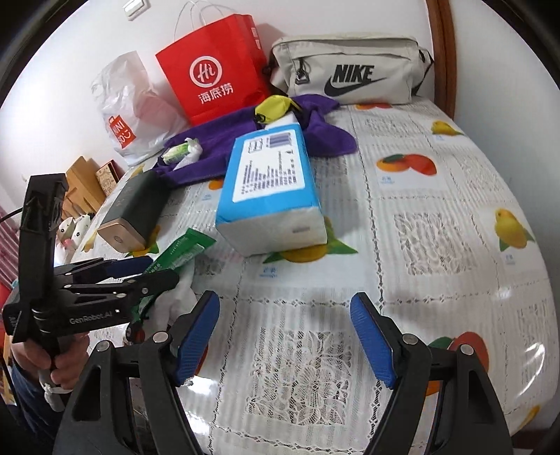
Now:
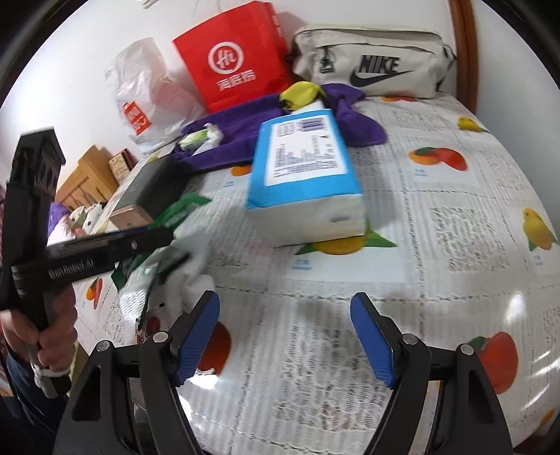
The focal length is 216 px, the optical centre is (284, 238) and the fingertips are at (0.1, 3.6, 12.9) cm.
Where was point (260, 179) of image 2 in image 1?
[229, 195]
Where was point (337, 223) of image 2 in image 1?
[299, 233]
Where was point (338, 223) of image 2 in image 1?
[301, 234]
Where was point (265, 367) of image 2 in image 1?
[238, 366]
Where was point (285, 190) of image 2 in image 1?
[250, 205]
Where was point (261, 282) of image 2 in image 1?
[233, 289]
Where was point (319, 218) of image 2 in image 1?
[282, 229]
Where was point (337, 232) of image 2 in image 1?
[300, 241]
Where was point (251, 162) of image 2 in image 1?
[224, 178]
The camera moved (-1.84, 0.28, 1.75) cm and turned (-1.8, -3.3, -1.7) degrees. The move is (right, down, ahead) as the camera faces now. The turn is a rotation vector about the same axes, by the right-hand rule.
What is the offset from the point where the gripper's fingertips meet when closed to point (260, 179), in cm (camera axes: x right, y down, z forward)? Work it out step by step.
Same point in image 1: (229, 195)
Lens distortion: too large to triangulate
Depth ≈ 17.5 cm
Right of the camera = (x − centre x) × depth / focal length = (260 − 284) × 17.5 / 216 = -1.9 cm
Down from the camera = (y − centre y) × depth / focal length = (179 − 238) × 17.5 / 216 = -4.8 cm
Offset = (right, down, depth) − fingertips = (-1.9, -4.8, 17.5) − (0.1, 3.6, 12.9) = (-2.0, -8.4, 4.6) cm
Would the fingertips close on that exact spot? no
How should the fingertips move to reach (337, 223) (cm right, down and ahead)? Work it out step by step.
Same point in image 1: (299, 233)
Lens distortion: small
Corrected for the turn = (299, 233) rotated by (1.8, 3.3, 1.7) degrees = (312, 227)
Shift in x = 312 − 337 = -25 px
Pixels from centre = 312 − 284 = 28 px
Depth = (focal length × move right − pixels from centre × move ahead) / shift = (216 × (-1.84) − 28 × 1.75) / (-25) = (-397.44 − 49) / (-25) = -446.44 / (-25) = 17.9 cm
Right of the camera = (x − centre x) × depth / focal length = (337 − 284) × 17.9 / 216 = 4.4 cm
Down from the camera = (y − centre y) × depth / focal length = (223 − 238) × 17.9 / 216 = -1.2 cm
Offset = (right, down, depth) − fingertips = (4.4, -1.2, 17.9) − (0.1, 3.6, 12.9) = (4.3, -4.8, 5.0) cm
Would the fingertips close on that exact spot? no
